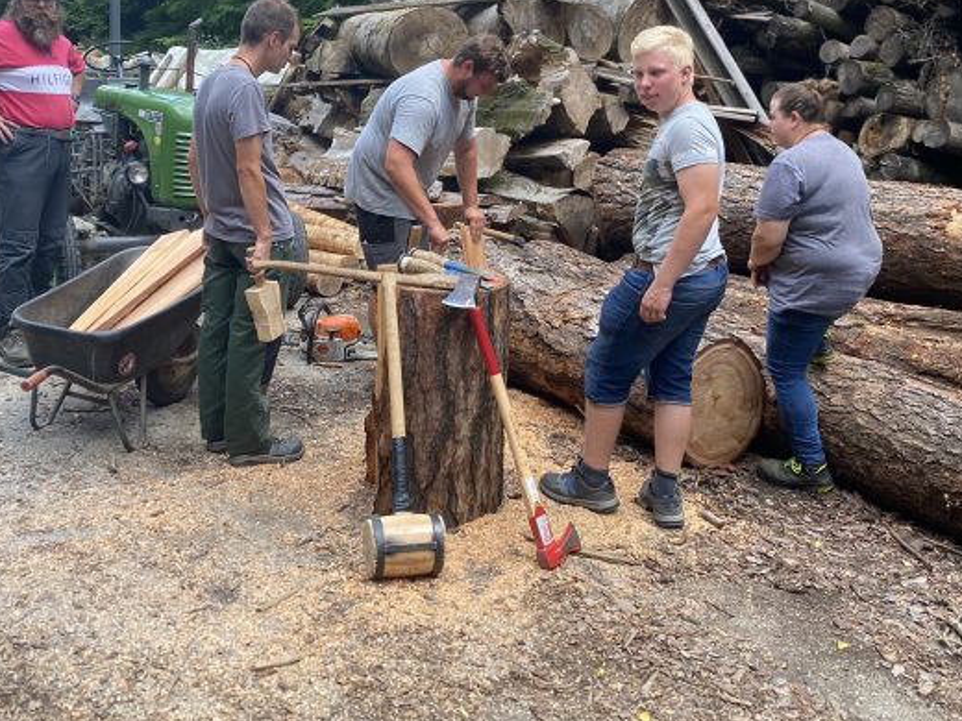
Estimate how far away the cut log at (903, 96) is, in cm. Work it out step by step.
Edge pixels: (874, 99), (924, 99)
Physical span ≈ 35.0 cm
Span in pixels = 924 − 874 = 50 px
Focal length ≈ 1000 px
Distance = focal length × physical span / span in pixels = 1000 × 35.0 / 50 = 700.0 cm
